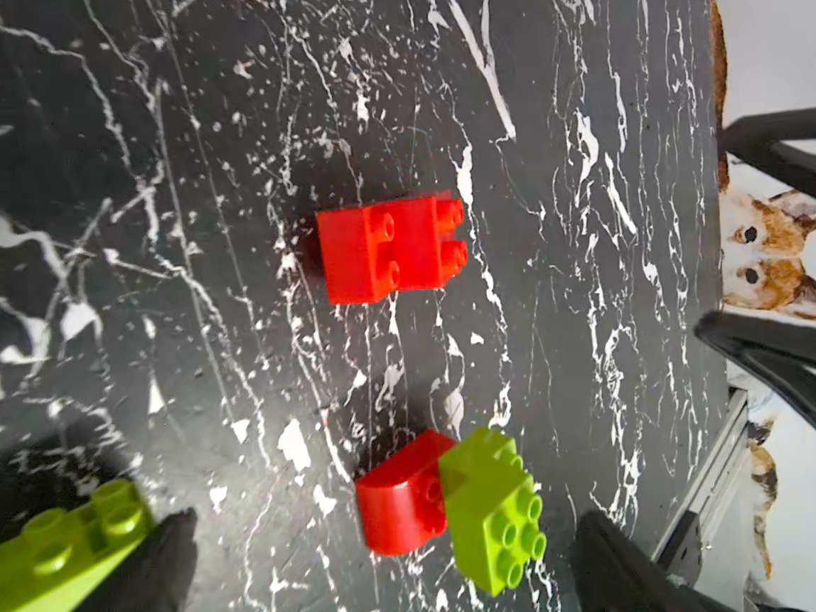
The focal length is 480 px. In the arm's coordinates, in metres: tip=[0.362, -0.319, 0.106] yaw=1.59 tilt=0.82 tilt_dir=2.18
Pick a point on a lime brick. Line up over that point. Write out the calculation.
Lime brick: at (490, 496)
Where the gripper would land: (213, 419)
Gap right in the picture ≈ 0.084 m
Gap up in the picture ≈ -0.034 m
Picture right, in the arm's axes = (cos(yaw), sin(yaw)) = (cos(1.59), sin(1.59)) = (-0.019, 1.000)
Picture up, in the arm's axes = (-sin(yaw), cos(yaw)) = (-1.000, -0.019)
Move = gap right × picture right + gap up × picture up = 0.084 × (-0.019, 1.000) + (-0.034) × (-1.000, -0.019) = (0.032, 0.085) m
New position = tip + move = (0.362, -0.319) + (0.032, 0.085) = (0.394, -0.234) m
Length of the move = √(0.032² + 0.085²) = 0.091 m
Lined up before moving (within 0.02 m)? 0.091 ≥ 0.02, so no
